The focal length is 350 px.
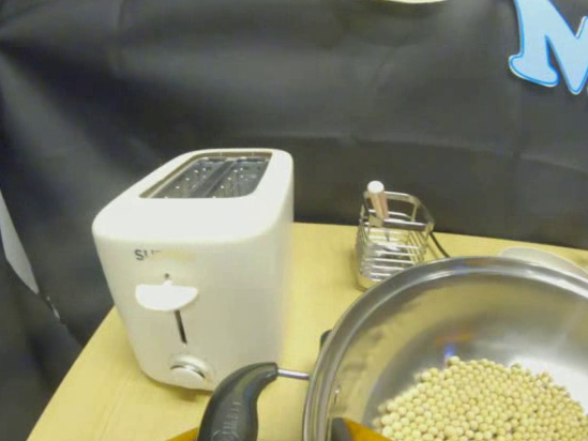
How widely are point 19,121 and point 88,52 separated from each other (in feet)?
0.606

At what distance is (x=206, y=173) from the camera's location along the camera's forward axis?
0.959 feet

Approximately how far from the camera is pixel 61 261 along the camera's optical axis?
585mm

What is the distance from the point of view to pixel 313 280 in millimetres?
427

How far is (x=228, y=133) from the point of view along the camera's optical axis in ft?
1.650

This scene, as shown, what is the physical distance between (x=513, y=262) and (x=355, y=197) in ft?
1.117

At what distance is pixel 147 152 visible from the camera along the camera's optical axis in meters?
0.511

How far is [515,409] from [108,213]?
33.3cm

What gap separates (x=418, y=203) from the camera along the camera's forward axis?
439 millimetres

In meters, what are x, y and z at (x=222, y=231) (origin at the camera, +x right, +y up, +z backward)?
(-0.040, -0.007, -0.187)

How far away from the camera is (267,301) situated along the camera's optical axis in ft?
0.717

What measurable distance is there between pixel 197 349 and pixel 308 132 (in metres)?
0.396

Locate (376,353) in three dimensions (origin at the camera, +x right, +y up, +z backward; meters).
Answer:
(0.055, -0.094, -0.199)

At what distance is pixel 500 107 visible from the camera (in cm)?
46.9

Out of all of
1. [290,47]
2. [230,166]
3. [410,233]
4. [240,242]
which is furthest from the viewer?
[290,47]

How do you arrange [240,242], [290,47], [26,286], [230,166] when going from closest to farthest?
1. [240,242]
2. [230,166]
3. [290,47]
4. [26,286]

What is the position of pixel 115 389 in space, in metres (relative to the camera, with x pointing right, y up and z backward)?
(-0.160, -0.165, -0.239)

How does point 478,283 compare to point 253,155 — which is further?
point 253,155

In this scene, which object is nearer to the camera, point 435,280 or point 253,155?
point 435,280

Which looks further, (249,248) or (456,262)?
(456,262)

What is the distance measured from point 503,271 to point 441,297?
63 millimetres

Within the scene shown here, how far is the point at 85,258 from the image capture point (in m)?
0.584

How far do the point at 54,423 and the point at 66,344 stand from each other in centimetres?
51.8
